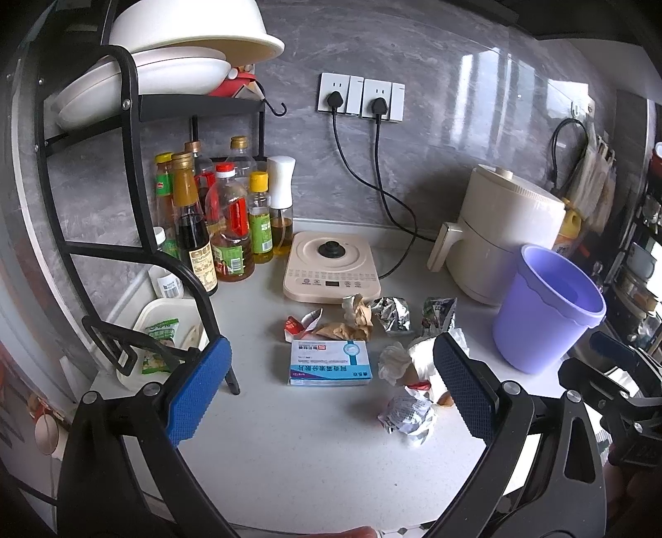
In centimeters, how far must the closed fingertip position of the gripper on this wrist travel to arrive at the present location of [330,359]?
20.5

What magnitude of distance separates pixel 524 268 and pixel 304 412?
35.9 centimetres

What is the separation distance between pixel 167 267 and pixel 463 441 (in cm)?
37.5

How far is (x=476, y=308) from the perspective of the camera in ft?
1.48

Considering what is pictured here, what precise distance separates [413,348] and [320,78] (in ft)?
1.68

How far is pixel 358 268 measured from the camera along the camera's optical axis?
1.595 ft

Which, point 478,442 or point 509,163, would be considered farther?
point 509,163

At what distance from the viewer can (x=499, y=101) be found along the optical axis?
410 mm

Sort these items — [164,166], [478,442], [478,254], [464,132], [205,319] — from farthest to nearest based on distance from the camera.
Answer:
[464,132]
[478,254]
[164,166]
[478,442]
[205,319]

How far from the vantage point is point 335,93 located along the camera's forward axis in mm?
418

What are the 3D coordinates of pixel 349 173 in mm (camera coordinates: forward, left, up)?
(534, -42, 202)

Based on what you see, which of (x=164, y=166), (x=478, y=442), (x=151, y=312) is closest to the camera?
(x=478, y=442)

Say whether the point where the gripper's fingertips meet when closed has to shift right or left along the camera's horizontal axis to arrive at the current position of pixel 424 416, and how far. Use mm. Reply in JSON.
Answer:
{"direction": "right", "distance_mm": 98}

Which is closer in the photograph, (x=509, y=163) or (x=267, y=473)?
(x=267, y=473)

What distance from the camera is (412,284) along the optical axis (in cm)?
50.1

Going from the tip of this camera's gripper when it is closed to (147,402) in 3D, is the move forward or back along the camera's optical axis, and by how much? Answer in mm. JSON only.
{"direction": "back", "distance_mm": 76}

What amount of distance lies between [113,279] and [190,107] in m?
0.28

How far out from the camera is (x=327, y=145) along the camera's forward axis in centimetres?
49.8

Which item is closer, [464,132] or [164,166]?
[164,166]

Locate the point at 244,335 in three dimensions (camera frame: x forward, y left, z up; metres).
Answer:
(0.360, 0.129, -0.106)

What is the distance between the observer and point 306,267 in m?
0.47

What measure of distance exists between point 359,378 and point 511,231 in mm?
352

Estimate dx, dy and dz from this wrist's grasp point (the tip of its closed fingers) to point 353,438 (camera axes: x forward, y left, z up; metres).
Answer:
(0.114, -0.028, -0.166)

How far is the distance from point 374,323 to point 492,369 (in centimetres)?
21.9

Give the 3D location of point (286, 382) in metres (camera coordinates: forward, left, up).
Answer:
(0.304, 0.057, -0.152)

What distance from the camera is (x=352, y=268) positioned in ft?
1.59

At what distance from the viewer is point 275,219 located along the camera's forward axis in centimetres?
51.0
